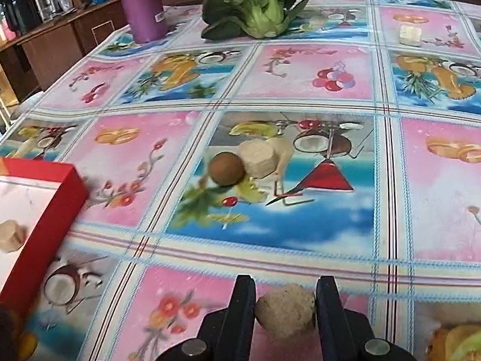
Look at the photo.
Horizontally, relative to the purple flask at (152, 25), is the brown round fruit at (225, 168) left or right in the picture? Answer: Right
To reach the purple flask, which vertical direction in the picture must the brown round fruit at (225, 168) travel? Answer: Up
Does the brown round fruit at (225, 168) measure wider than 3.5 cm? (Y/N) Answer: N
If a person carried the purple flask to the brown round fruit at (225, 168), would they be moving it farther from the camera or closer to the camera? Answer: Closer
